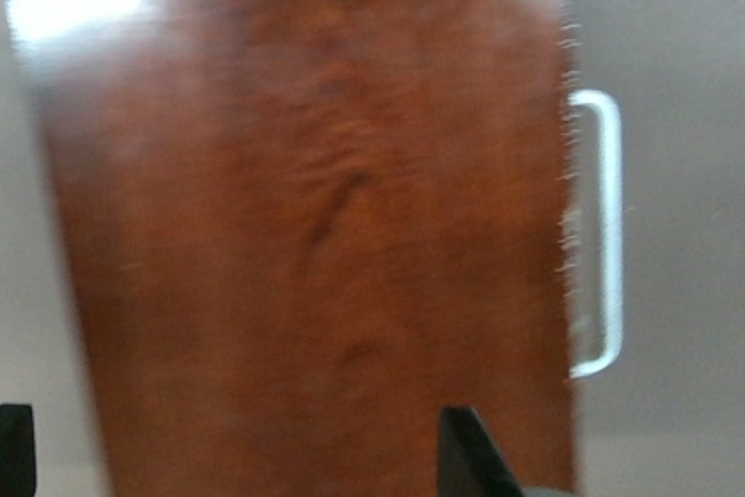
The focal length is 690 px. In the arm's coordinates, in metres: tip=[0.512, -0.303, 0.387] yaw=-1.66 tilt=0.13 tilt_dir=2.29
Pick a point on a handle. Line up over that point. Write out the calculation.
Handle: pixel (589, 102)
Spot straight below the gripper: (290, 239)
Gap right in the image ≈ 0.212 m
Gap up in the image ≈ 0.050 m
Image right, in the arm's axes = (cos(yaw), sin(yaw)) = (cos(-1.66), sin(-1.66)) = (-0.089, -0.996)
Image up, in the arm's axes = (-sin(yaw), cos(yaw)) = (0.996, -0.089)
Move = gap right × image right + gap up × image up = 0.212 × (-0.089, -0.996) + 0.050 × (0.996, -0.089) = (0.031, -0.216) m
Goal = tip + move = (0.512, -0.303) + (0.031, -0.216) = (0.543, -0.519) m
Length of the move = √(0.031² + (-0.216)²) = 0.218 m
Lined up to begin with (within 0.02 m)? 0.218 ≥ 0.02, so no
